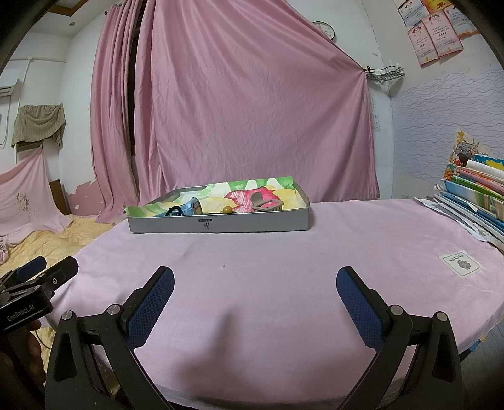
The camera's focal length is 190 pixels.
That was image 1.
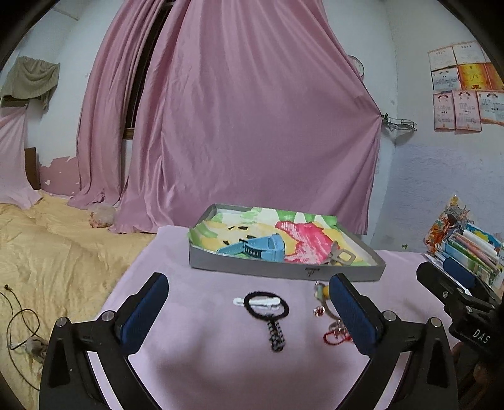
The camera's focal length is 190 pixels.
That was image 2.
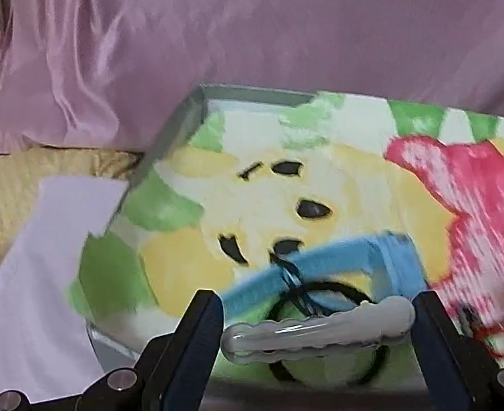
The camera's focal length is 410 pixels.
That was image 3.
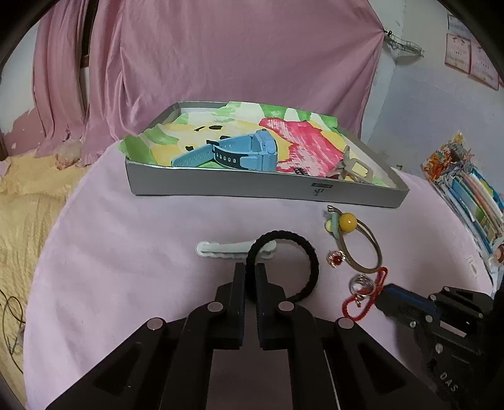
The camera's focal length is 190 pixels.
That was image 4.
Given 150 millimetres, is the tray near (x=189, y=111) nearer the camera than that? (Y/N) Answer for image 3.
N
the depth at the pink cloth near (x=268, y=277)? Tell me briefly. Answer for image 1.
197 millimetres from the camera.
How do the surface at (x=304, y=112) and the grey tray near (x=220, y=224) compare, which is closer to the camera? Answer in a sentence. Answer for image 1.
The grey tray near (x=220, y=224) is closer to the camera.
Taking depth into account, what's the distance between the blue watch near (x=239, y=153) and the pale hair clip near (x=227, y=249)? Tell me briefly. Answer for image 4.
Estimated: 98 millimetres.
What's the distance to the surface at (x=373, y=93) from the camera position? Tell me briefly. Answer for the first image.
Around 965 millimetres.
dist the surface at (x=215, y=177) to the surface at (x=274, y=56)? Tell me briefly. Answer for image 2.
Just about 855 millimetres.
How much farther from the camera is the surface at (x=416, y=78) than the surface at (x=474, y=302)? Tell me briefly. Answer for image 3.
Something like 694 millimetres.
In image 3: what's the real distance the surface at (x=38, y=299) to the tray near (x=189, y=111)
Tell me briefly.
approx 181 millimetres
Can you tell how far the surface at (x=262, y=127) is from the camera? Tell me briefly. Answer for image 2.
Somewhere near 1008 millimetres.
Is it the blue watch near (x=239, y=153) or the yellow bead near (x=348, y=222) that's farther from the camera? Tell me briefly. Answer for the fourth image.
Looks like the blue watch.
